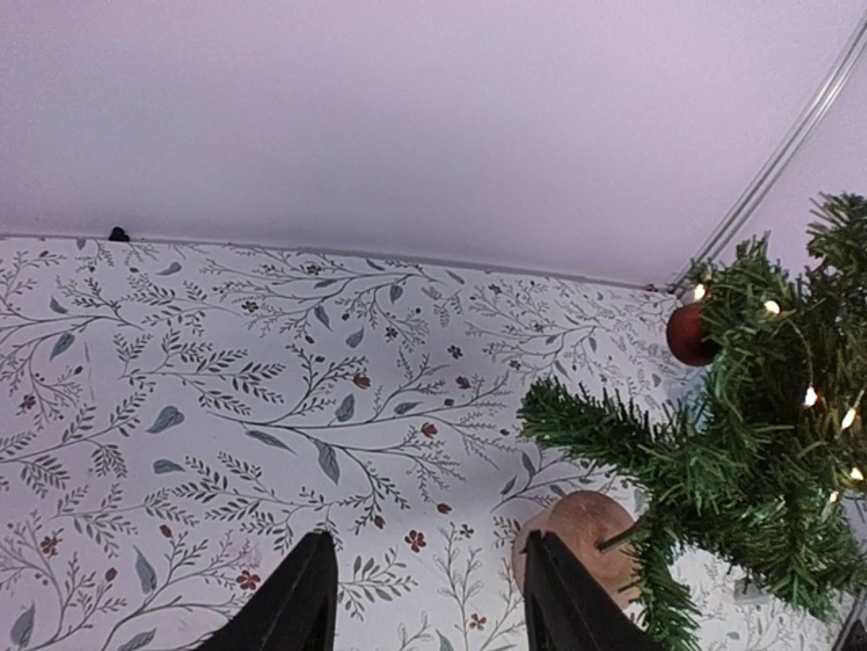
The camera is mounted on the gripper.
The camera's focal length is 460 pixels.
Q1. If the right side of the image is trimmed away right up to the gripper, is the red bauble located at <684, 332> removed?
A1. Yes

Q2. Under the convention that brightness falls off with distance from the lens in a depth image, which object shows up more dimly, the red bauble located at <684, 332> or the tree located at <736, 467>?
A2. The red bauble

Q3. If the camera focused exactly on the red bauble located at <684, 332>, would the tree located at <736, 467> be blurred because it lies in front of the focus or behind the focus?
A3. In front of the focus

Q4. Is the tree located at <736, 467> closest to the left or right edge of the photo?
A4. Right

